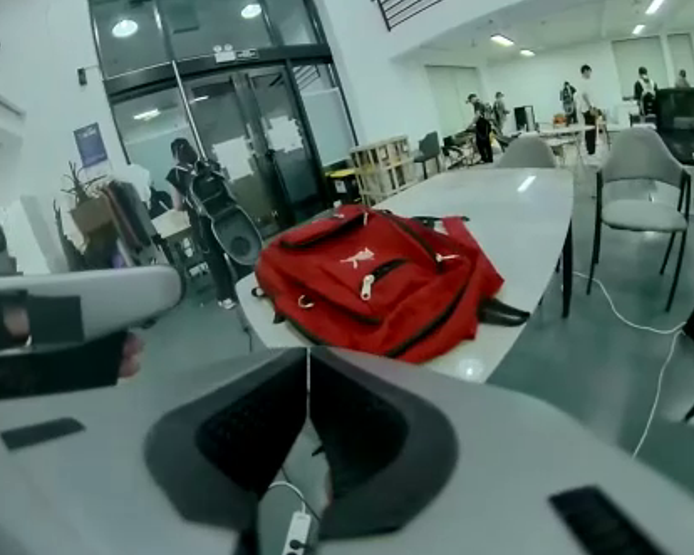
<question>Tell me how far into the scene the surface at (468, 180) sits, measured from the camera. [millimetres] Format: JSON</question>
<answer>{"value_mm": 979}</answer>
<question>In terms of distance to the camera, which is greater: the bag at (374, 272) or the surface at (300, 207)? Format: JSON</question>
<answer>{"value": "surface at (300, 207)"}</answer>
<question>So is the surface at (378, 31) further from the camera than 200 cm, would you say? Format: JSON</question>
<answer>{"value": true}</answer>
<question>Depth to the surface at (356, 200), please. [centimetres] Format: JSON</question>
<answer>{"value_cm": 369.7}</answer>
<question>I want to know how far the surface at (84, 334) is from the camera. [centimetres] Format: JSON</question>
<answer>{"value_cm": 7.2}</answer>
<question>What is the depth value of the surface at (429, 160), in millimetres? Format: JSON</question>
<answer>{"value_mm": 3683}</answer>
